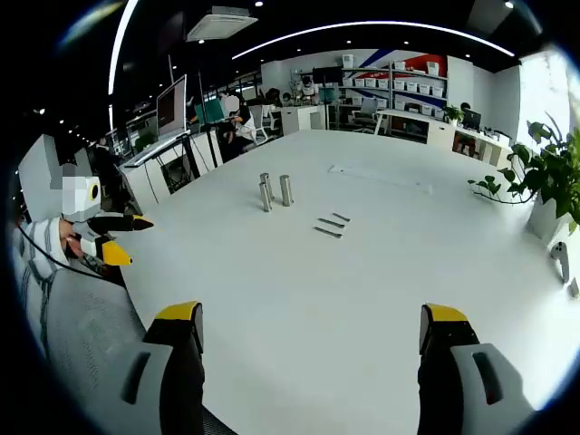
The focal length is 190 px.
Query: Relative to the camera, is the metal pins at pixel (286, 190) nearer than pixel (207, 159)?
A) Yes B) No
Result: A) Yes
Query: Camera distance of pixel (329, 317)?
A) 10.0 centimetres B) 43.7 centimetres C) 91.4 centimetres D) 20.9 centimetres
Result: D) 20.9 centimetres
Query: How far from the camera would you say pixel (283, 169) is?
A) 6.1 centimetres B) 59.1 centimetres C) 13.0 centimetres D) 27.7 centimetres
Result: B) 59.1 centimetres
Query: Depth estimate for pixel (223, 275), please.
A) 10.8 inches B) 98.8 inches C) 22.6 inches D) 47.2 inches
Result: A) 10.8 inches
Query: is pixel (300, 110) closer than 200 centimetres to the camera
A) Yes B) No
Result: B) No
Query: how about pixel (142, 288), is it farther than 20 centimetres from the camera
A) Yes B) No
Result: A) Yes
